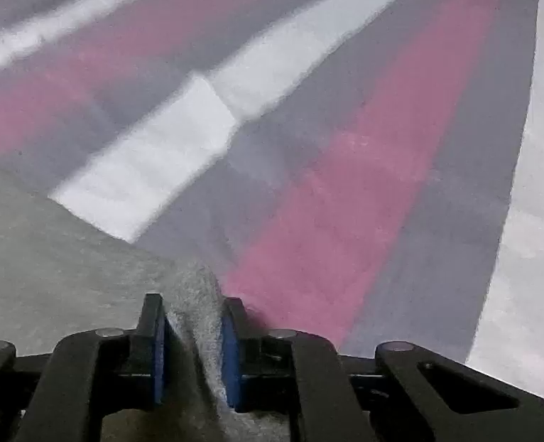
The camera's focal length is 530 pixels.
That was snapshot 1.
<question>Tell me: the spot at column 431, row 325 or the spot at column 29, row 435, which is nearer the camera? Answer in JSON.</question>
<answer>{"answer": "spot at column 29, row 435"}</answer>
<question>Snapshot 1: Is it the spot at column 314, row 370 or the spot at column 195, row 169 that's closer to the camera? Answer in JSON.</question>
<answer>{"answer": "spot at column 314, row 370"}</answer>
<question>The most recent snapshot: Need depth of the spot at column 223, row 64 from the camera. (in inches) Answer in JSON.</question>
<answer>{"answer_in": 13.2}</answer>
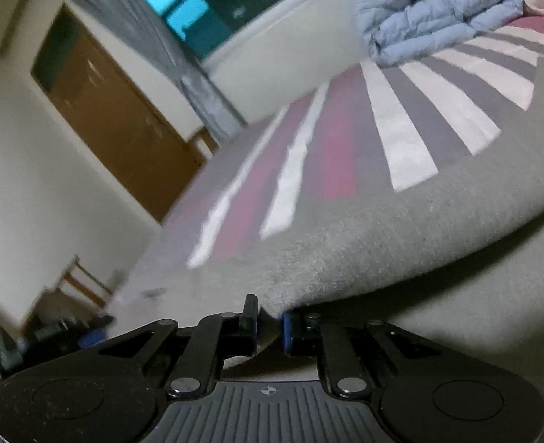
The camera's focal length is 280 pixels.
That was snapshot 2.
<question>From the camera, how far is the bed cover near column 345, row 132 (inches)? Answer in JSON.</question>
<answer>{"answer_in": 19.4}</answer>
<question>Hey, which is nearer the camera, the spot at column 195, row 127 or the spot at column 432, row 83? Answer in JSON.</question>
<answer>{"answer": "spot at column 432, row 83"}</answer>
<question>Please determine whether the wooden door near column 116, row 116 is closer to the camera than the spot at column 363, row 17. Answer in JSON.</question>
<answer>{"answer": false}</answer>
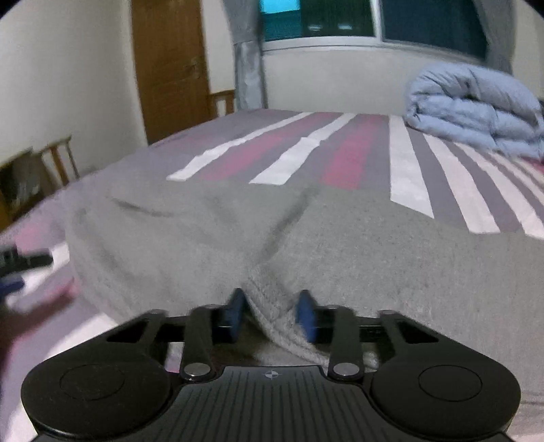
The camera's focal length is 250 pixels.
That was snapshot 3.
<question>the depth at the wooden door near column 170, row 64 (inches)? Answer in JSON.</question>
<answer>{"answer_in": 62.5}</answer>
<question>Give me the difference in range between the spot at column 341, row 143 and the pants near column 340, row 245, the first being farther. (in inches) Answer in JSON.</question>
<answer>{"answer_in": 11.4}</answer>
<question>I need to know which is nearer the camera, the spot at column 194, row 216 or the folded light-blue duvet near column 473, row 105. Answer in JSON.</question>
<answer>{"answer": "spot at column 194, row 216"}</answer>
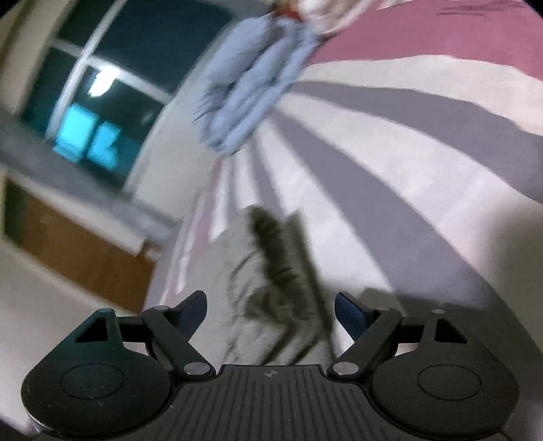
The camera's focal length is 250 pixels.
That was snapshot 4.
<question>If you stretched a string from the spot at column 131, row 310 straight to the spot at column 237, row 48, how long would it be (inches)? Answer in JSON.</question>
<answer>{"answer_in": 98.9}</answer>
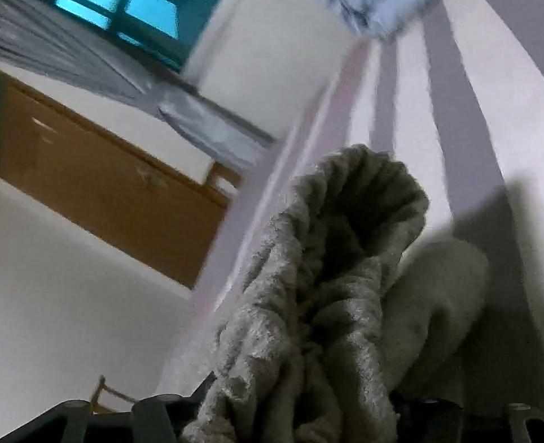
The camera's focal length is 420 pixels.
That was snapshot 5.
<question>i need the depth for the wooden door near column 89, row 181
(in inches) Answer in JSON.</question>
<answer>{"answer_in": 89.6}</answer>
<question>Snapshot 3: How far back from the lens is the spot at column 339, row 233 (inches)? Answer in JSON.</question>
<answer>{"answer_in": 7.0}</answer>
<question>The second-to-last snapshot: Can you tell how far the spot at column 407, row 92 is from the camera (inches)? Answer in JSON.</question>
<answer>{"answer_in": 8.5}</answer>
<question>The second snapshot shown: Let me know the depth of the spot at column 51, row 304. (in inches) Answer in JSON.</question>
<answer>{"answer_in": 54.2}</answer>
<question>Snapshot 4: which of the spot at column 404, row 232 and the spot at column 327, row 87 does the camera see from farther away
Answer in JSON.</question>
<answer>{"answer": "spot at column 327, row 87"}</answer>
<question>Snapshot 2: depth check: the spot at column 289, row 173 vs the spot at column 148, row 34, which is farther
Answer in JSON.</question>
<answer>{"answer": "spot at column 148, row 34"}</answer>
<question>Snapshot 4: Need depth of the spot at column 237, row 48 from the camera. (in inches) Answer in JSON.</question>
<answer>{"answer_in": 24.8}</answer>
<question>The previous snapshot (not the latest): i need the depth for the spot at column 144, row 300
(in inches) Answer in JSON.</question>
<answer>{"answer_in": 86.5}</answer>
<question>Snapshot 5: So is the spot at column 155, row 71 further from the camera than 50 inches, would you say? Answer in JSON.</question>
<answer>{"answer": true}</answer>
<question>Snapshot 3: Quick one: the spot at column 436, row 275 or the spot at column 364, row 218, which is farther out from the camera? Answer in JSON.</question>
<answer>{"answer": "spot at column 364, row 218"}</answer>
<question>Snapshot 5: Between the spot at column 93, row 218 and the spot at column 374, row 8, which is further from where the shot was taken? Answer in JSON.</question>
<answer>{"answer": "spot at column 93, row 218"}</answer>
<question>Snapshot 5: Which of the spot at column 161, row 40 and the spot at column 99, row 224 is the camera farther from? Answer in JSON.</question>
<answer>{"answer": "spot at column 99, row 224"}</answer>
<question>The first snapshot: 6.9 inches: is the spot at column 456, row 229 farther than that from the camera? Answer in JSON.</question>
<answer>{"answer": true}</answer>
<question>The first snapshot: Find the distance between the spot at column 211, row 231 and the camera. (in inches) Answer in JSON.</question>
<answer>{"answer_in": 8.8}</answer>
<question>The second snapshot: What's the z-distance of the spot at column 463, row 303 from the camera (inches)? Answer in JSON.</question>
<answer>{"answer_in": 6.0}</answer>
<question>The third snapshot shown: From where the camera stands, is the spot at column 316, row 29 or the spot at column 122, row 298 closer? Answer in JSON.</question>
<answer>{"answer": "spot at column 122, row 298"}</answer>
